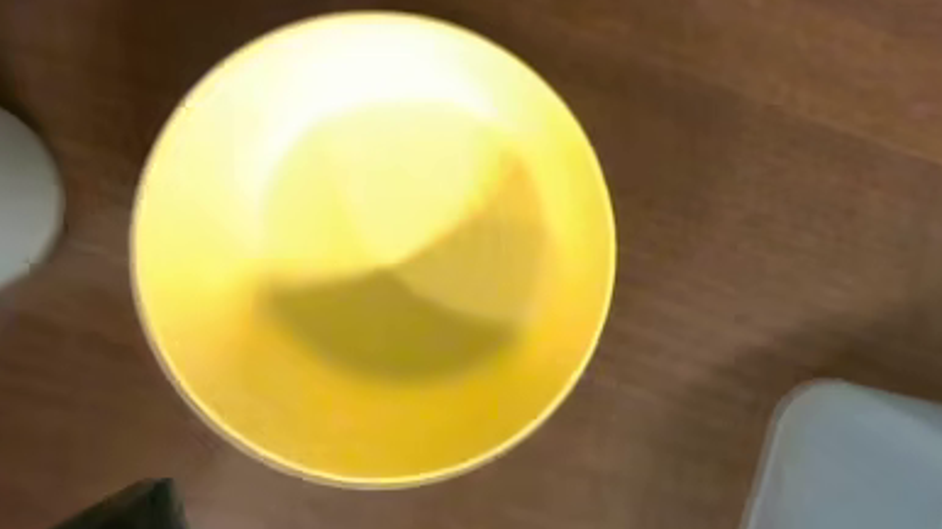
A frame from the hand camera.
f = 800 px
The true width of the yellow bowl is 121 mm.
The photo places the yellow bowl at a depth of 243 mm.
